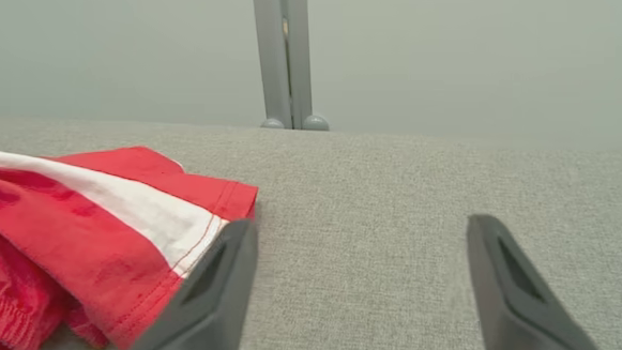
Guess how far pixel x=318, y=100 is from the lens. (in mm) Answer in JSON.
=> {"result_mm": 804}
Work out which of pixel x=220, y=299 and pixel x=460, y=335 is closer to the camera. Answer in JSON.
=> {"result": "pixel x=220, y=299"}
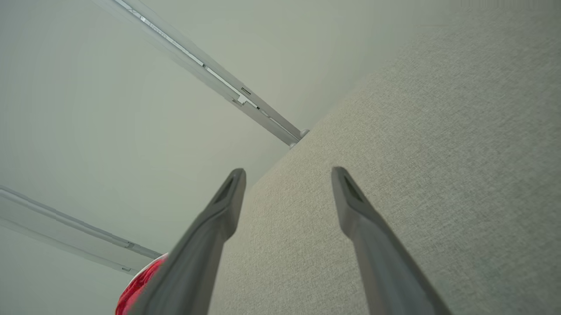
Guess how far pixel x=321, y=246 is from the lens. (in mm) Answer in JSON.
=> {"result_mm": 236}
Work out which of pixel x=101, y=291 and pixel x=517, y=39 is closer to the camera. Answer in JSON.
=> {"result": "pixel x=517, y=39"}
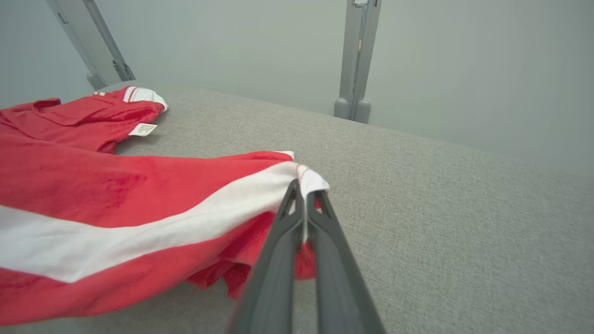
Guess how far pixel x=455, y=149 is from the lens. (in mm) Answer in JSON.
=> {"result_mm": 325}
Work out which of pixel x=307, y=308 and pixel x=329, y=28 is closer to the camera. Answer in JSON.
=> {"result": "pixel x=307, y=308"}
